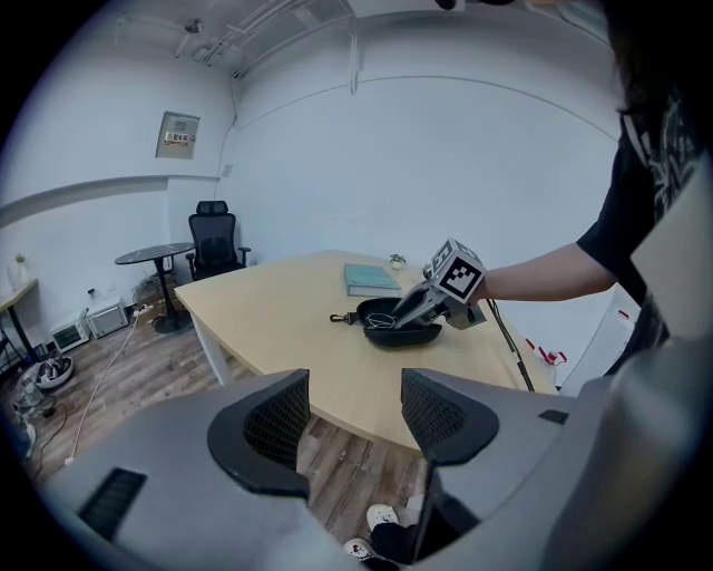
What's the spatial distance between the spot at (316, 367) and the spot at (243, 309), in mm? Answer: Somewhere around 248 millimeters.
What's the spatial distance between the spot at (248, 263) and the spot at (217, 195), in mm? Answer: Somewhere around 1139 millimeters.
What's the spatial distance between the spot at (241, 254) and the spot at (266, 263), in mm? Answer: Somewhere around 1488 millimeters.
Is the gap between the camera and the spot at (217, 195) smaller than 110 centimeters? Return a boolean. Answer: false
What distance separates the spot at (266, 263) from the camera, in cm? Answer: The spot at (266, 263) sits about 70.4 centimeters away.
